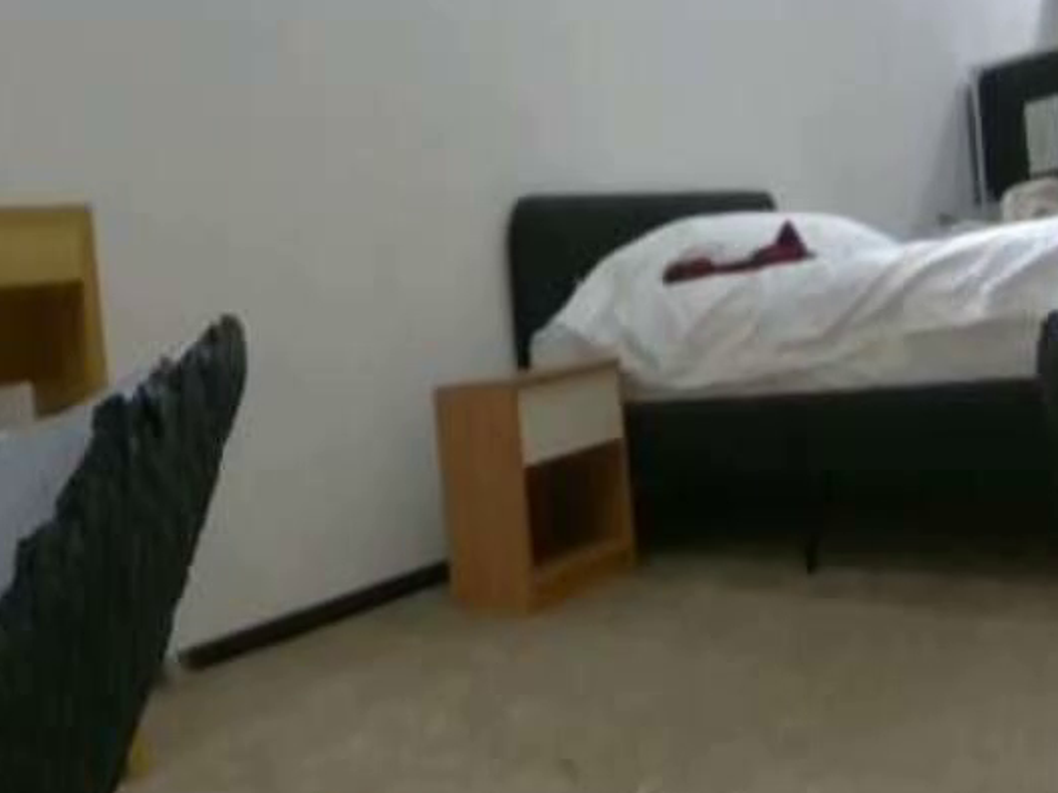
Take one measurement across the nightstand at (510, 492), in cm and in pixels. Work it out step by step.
Real size ≈ 48.1 cm
Opposite edges: (443, 499), (627, 480)
Apparent size = √((627 − 443)² + (499 − 480)²) = 185 px
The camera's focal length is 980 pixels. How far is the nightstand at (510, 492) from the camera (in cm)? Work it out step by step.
Depth = focal length × real size / apparent size = 980 × 48.1 / 185 = 254.8 cm
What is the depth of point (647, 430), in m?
2.696
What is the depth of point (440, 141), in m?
2.898
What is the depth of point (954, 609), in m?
1.908
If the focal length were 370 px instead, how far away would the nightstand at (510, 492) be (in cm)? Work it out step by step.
Depth = focal length × real size / apparent size = 370 × 48.1 / 185 = 96.2 cm
